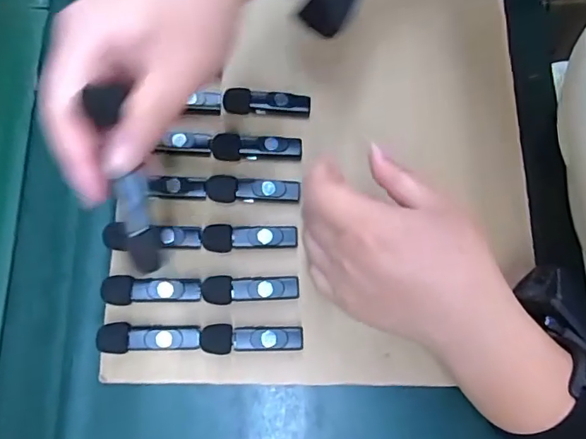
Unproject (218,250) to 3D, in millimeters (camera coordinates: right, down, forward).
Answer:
(-51, 22, 334)

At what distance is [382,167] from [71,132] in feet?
0.552

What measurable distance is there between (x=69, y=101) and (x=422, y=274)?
0.609 feet

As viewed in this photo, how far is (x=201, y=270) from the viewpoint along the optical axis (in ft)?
1.096

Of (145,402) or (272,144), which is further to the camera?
(272,144)

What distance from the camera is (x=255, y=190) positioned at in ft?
1.125

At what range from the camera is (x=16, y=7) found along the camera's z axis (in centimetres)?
41.2

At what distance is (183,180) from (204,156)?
26 mm

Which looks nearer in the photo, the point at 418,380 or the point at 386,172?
the point at 386,172

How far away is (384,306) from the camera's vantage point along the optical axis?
26.4 centimetres

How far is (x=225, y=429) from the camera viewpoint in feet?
1.042

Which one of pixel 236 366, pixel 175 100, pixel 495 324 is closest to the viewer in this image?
pixel 175 100

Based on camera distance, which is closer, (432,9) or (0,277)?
(0,277)

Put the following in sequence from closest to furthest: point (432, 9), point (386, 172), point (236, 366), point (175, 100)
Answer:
point (175, 100) < point (386, 172) < point (236, 366) < point (432, 9)

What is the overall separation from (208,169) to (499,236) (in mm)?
216

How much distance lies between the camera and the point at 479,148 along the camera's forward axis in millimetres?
378

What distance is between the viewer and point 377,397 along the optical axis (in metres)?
0.322

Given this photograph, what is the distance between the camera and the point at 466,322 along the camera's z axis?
258mm

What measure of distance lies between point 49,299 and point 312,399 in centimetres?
19.7

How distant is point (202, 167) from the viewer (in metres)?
0.355

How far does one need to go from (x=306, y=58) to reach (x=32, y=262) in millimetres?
254

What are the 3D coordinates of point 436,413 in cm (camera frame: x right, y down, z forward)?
(9.4, 12.8, 31.9)

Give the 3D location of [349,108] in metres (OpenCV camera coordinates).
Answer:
(0.044, -0.087, 0.381)
